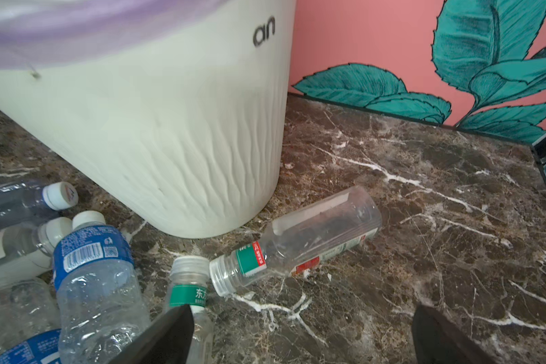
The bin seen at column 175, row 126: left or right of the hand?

left

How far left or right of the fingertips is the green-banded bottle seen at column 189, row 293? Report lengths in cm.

11.1 cm left

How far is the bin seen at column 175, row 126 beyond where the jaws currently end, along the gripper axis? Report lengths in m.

0.088 m

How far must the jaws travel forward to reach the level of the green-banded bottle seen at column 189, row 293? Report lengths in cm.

10.2 cm

